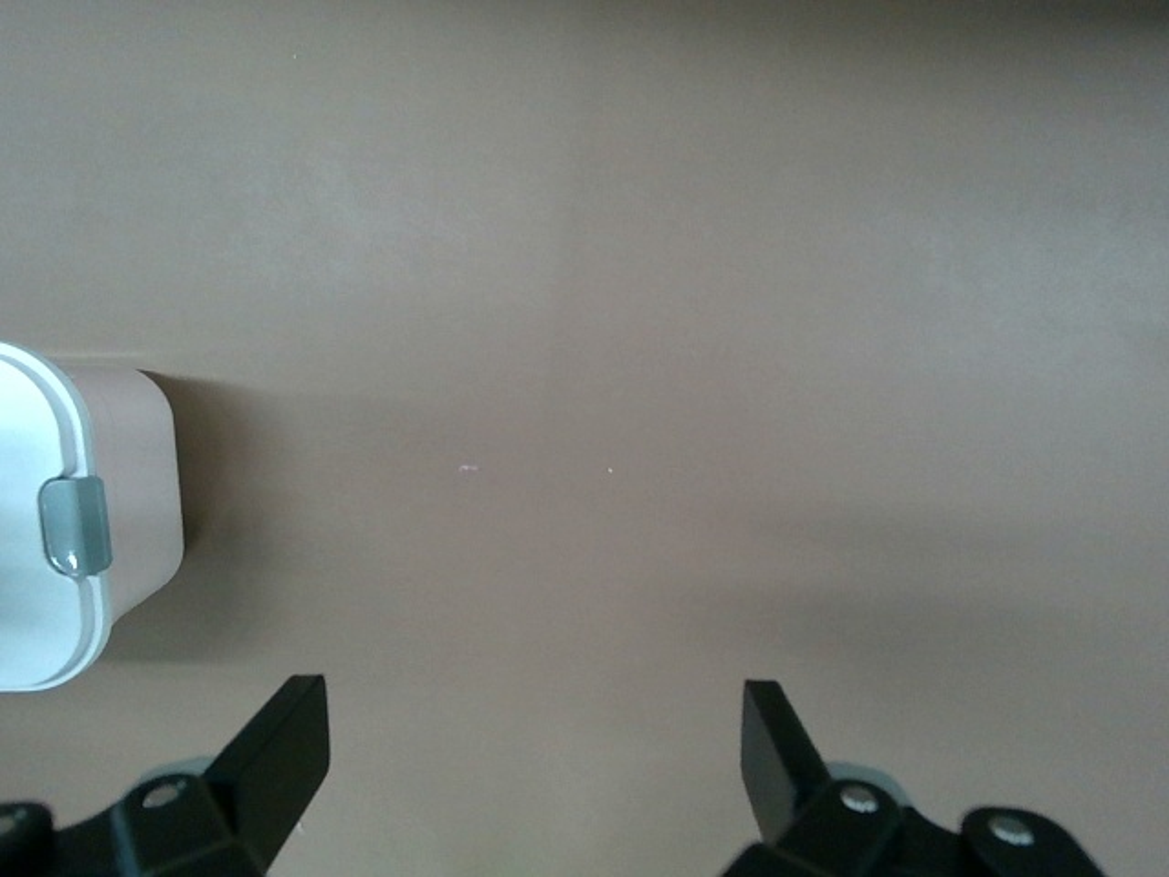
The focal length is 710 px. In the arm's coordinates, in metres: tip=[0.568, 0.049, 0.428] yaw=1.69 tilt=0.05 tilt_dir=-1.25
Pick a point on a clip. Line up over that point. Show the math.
Clip: at (73, 525)
Where the gripper would land: (595, 448)
Offset right in the picture ≈ -0.325 m
Offset up in the picture ≈ -0.024 m
Picture right, in the arm's axes = (cos(yaw), sin(yaw)) = (cos(1.69), sin(1.69)) = (-0.119, 0.993)
Picture up, in the arm's axes = (-sin(yaw), cos(yaw)) = (-0.993, -0.119)
Move = offset right * picture right + offset up * picture up = -0.325 * (-0.119, 0.993) + (-0.024) * (-0.993, -0.119) = (0.063, -0.320) m
Target = tip + move = (0.568, 0.049) + (0.063, -0.320) = (0.631, -0.271) m
Length of the move = sqrt(0.063^2 + (-0.320)^2) = 0.326 m
Lined up already (within 0.02 m)? 0.326 >= 0.02, so no
